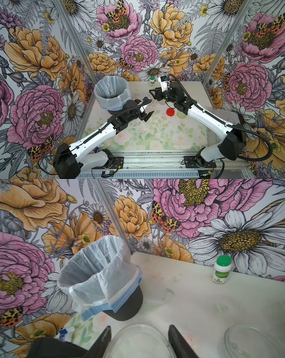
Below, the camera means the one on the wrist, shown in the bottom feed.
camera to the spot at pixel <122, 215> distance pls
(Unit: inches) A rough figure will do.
It's 24 in away.

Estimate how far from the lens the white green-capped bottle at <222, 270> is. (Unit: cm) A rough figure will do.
I'd say 35 cm.

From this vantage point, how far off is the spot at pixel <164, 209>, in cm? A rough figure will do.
Depth: 43 cm.

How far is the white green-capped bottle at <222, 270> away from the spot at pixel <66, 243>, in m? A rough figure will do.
I get 0.70 m.

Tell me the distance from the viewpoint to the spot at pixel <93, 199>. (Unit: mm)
The camera is 552 mm from the spot at pixel <93, 199>.

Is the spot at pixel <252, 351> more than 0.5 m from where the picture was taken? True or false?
False.

